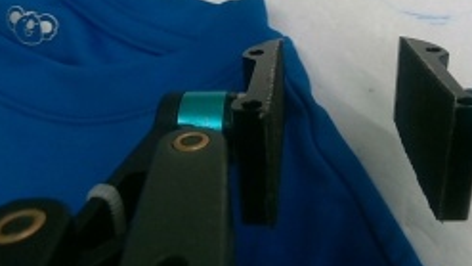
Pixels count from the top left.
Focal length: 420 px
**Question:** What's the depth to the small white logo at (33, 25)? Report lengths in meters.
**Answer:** Around 0.13 meters.

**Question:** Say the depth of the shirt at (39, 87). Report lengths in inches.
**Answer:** Around 5 inches.

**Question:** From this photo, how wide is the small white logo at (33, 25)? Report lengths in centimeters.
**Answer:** Around 1 centimeter.

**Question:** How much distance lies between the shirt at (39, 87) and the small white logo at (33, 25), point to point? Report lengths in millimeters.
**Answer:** Around 23 millimeters.

